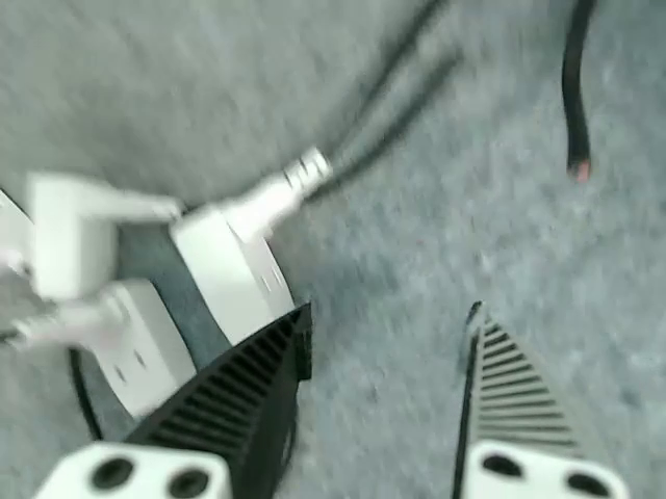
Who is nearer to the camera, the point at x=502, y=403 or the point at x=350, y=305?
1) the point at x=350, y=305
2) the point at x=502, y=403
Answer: 2) the point at x=502, y=403
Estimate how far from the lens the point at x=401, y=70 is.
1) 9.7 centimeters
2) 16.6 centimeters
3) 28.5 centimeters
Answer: 2) 16.6 centimeters
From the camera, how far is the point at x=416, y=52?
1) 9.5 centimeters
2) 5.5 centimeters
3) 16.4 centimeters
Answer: 3) 16.4 centimeters
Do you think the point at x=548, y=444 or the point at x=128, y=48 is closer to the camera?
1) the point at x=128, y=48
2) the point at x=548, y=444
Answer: 2) the point at x=548, y=444
